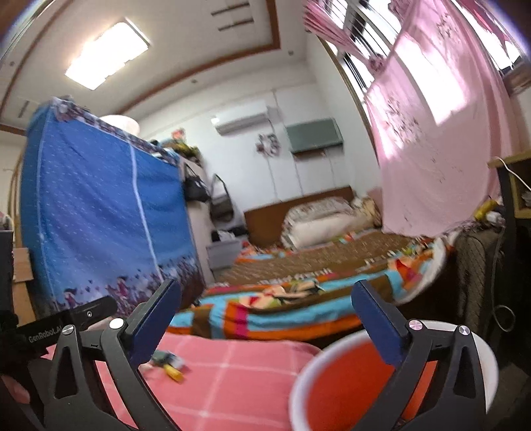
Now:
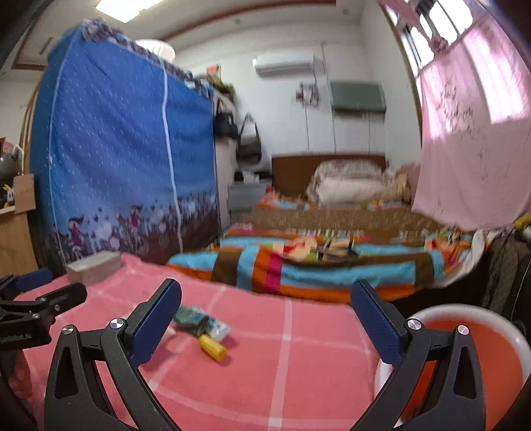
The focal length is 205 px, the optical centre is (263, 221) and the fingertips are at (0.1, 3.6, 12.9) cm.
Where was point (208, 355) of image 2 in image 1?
[170, 376]
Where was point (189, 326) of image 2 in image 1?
[159, 361]
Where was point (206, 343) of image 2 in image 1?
[169, 370]
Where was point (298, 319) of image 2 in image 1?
[239, 352]
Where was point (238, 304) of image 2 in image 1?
[196, 346]
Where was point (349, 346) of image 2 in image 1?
[269, 370]
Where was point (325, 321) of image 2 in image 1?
[260, 353]
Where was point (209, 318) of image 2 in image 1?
[171, 355]
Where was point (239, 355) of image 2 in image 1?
[190, 377]
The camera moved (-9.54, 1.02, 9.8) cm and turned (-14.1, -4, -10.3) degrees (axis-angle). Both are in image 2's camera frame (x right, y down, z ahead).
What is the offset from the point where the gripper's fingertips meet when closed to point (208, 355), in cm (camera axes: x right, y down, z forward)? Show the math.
Match in image 1: (170, 376)
Lens distortion: too large to triangulate
Depth ≈ 16.4 cm
Right of the camera ≈ -5.4 cm
Down from the camera ≈ 13.1 cm
From the fingertips = (right, down, depth) − fingertips = (-5.4, 13.1, 16.4) − (0.1, 3.6, 12.9) = (-5.5, 9.5, 3.5) cm
Between the fingers? no
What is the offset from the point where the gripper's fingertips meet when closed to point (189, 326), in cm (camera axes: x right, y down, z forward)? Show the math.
Match in image 1: (159, 361)
Lens distortion: too large to triangulate
Depth ≈ 19.4 cm
Right of the camera ≈ -8.2 cm
Down from the camera ≈ 11.6 cm
From the fingertips = (right, down, depth) − fingertips = (-8.2, 11.6, 19.4) − (0.1, 3.6, 12.9) = (-8.3, 8.0, 6.5) cm
Between the fingers? no
